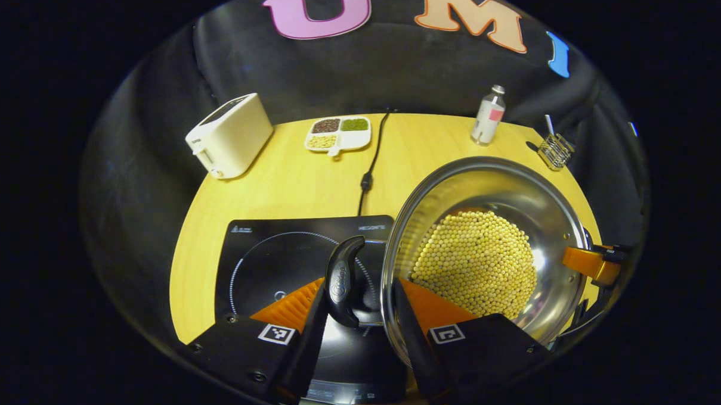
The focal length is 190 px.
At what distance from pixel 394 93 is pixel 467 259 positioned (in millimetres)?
499

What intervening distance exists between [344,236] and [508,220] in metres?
0.218

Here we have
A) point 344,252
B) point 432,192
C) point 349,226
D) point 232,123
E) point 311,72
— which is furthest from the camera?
point 311,72

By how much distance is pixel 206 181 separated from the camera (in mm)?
396

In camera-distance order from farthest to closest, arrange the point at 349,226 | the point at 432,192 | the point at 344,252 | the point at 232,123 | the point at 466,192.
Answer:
the point at 232,123, the point at 349,226, the point at 466,192, the point at 432,192, the point at 344,252

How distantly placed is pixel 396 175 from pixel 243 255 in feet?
1.020

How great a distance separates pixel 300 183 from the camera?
369 mm

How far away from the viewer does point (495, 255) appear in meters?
0.174

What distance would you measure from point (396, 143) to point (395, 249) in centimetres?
35.6

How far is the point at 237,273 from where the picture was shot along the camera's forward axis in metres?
0.210

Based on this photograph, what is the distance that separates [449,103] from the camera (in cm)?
45.1

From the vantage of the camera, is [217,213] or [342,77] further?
[342,77]

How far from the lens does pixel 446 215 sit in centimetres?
20.2

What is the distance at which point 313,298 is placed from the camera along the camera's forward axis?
4.34 inches

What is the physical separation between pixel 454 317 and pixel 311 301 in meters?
0.089

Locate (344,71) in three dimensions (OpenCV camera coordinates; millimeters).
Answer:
(-43, -398, 395)

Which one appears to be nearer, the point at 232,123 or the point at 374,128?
the point at 232,123

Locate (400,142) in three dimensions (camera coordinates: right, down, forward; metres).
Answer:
(0.095, -0.162, 0.427)

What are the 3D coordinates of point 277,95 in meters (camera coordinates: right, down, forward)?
(-0.262, -0.378, 0.467)

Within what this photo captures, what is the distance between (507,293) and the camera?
5.70 inches

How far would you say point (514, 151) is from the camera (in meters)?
0.388

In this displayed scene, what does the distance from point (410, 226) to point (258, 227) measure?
0.217m

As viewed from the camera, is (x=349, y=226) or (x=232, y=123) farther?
(x=232, y=123)
